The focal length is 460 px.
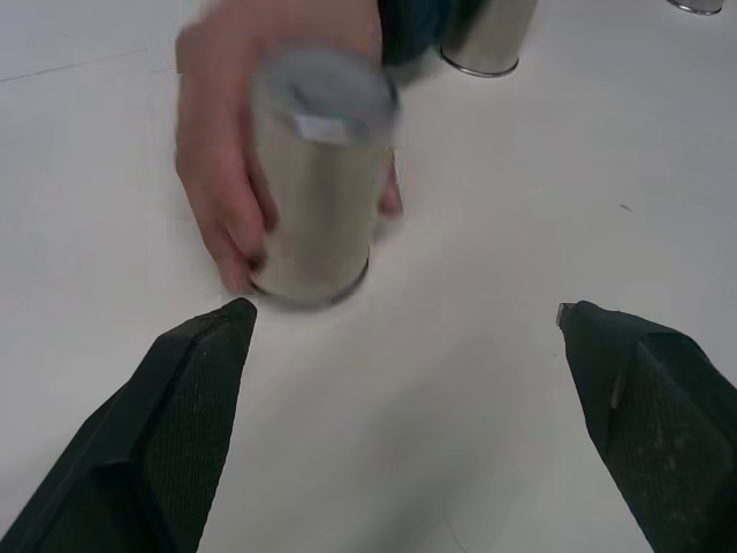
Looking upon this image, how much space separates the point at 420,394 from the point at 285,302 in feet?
0.225

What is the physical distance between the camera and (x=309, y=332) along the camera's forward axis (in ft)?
0.620

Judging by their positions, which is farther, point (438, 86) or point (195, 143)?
point (438, 86)

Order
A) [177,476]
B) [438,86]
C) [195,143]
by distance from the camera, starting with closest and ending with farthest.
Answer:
[177,476] < [195,143] < [438,86]

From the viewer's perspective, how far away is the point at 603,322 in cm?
8.4

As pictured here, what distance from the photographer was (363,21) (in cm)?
19.5

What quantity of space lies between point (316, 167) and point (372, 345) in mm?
80

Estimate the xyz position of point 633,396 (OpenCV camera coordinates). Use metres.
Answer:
(0.043, 0.019, 0.073)

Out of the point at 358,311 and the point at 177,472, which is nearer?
the point at 177,472

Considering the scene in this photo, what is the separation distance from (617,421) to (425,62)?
27.4cm

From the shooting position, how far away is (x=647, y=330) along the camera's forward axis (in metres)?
0.075

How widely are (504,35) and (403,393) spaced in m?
0.234

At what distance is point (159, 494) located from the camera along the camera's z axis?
6.0 cm

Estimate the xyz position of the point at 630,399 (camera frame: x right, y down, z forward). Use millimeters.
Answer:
(43, 20, 74)

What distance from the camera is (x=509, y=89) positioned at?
0.294 meters

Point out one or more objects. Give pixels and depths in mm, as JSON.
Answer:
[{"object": "hand-held cup", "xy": [317, 196], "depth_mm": 152}]

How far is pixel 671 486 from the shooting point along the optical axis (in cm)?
6.6

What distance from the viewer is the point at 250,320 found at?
10.4cm
